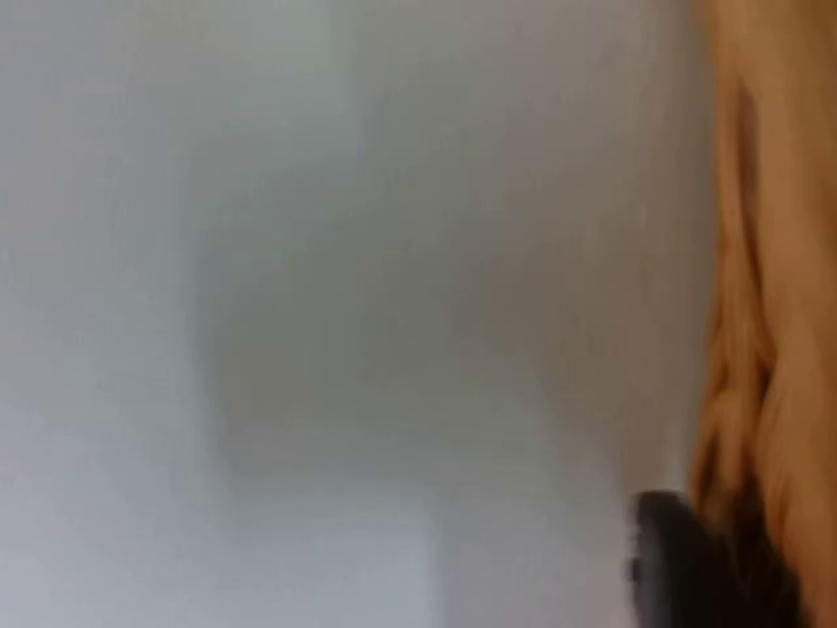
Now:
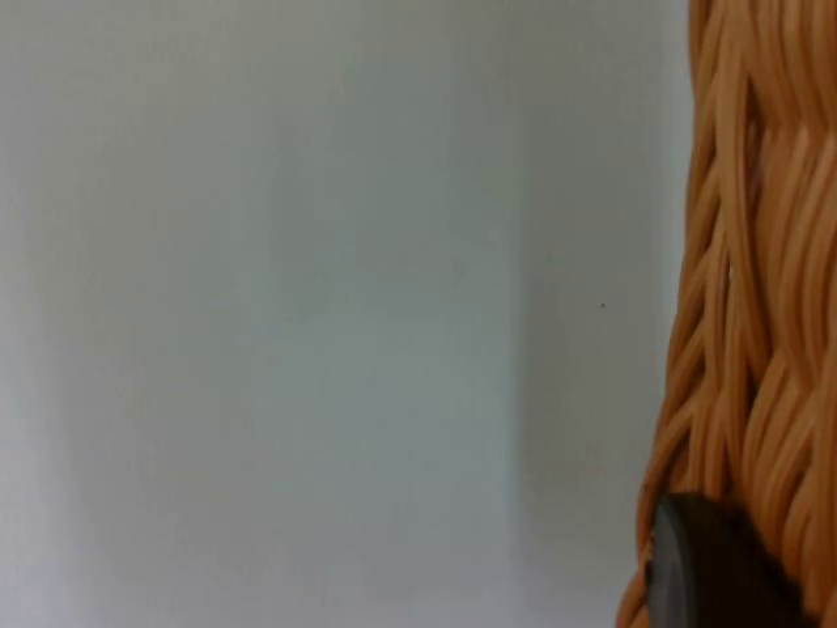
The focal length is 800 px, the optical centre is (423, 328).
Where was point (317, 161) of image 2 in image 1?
[313, 476]
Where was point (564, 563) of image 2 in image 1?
out of view
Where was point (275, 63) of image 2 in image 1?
[201, 318]
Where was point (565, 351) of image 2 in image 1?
out of view
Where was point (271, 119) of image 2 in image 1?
[208, 424]
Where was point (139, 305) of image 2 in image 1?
out of view
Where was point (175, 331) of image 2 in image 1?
out of view
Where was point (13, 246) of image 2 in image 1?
out of view
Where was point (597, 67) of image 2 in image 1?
out of view
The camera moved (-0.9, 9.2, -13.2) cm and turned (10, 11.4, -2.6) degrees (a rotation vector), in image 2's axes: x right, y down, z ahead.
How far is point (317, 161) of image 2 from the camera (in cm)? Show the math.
Match in image 1: (313, 476)
Lens distortion: small
With the camera's turn undone = (313, 476) rotated by (-10, -11.4, 2.6) degrees = (123, 629)
Disparity in y = 629 - 161 = 468 px
Pixels from centre = 629 - 328 = 301 px
Depth = (focal length · move down - pixels from centre · move ahead) / disparity = (800 · 9.2 - 301 · (-13.2)) / 468 = (7360 - (-3973.2)) / 468 = 11333.2 / 468 = 24.2 cm
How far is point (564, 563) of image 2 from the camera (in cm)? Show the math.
Match in image 1: out of view, so can't triangulate
Estimated depth ≈ 30.5 cm
